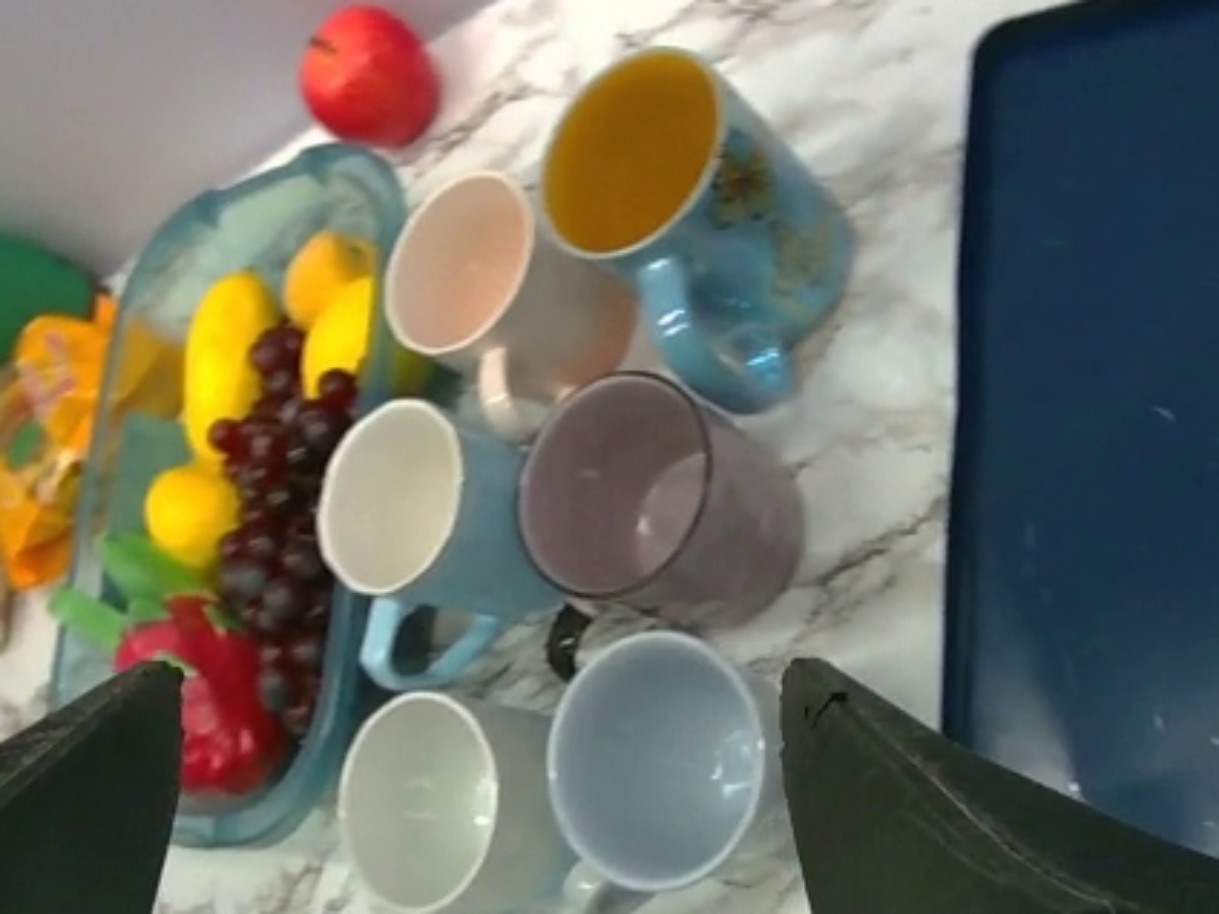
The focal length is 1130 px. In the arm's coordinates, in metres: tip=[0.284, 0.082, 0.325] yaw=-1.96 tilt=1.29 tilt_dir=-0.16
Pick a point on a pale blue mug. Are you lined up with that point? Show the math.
Pale blue mug: pixel (418, 492)
Where the gripper would land if lowered vertically: (1087, 834)
Offset right in the image ≈ -0.224 m
Offset up in the image ≈ 0.153 m
Image right, in the arm's axes = (cos(yaw), sin(yaw)) = (cos(-1.96), sin(-1.96)) = (-0.379, -0.925)
Image up, in the arm's axes = (-sin(yaw), cos(yaw)) = (0.925, -0.379)
Move = offset right * image right + offset up * image up = -0.224 * (-0.379, -0.925) + 0.153 * (0.925, -0.379) = (0.226, 0.149) m
New position = tip + move = (0.284, 0.082) + (0.226, 0.149) = (0.510, 0.231) m
Distance to move = sqrt(0.226^2 + 0.149^2) = 0.271 m
Lined up (within 0.02 m)? 0.271 >= 0.02, so no
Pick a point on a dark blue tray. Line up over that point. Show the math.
Dark blue tray: pixel (1191, 584)
Where the gripper would land if lowered vertically: (1087, 834)
Offset right in the image ≈ 0.047 m
Offset up in the image ≈ 0.078 m
Image right, in the arm's axes = (cos(yaw), sin(yaw)) = (cos(-1.96), sin(-1.96)) = (-0.379, -0.925)
Image up, in the arm's axes = (-sin(yaw), cos(yaw)) = (0.925, -0.379)
Move = offset right * image right + offset up * image up = 0.047 * (-0.379, -0.925) + 0.078 * (0.925, -0.379) = (0.054, -0.073) m
New position = tip + move = (0.284, 0.082) + (0.054, -0.073) = (0.338, 0.009) m
Distance to move = sqrt(0.054^2 + (-0.073)^2) = 0.091 m
Lined up to begin with (within 0.02 m)? 0.091 >= 0.02, so no
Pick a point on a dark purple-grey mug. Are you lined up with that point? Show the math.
Dark purple-grey mug: pixel (654, 507)
Where the gripper would land if lowered vertically: (1087, 834)
Offset right in the image ≈ -0.155 m
Offset up in the image ≈ 0.153 m
Image right, in the arm's axes = (cos(yaw), sin(yaw)) = (cos(-1.96), sin(-1.96)) = (-0.379, -0.925)
Image up, in the arm's axes = (-sin(yaw), cos(yaw)) = (0.925, -0.379)
Move = offset right * image right + offset up * image up = -0.155 * (-0.379, -0.925) + 0.153 * (0.925, -0.379) = (0.200, 0.085) m
New position = tip + move = (0.284, 0.082) + (0.200, 0.085) = (0.484, 0.167) m
Distance to move = sqrt(0.200^2 + 0.085^2) = 0.217 m
Lined up (within 0.02 m)? 0.217 >= 0.02, so no
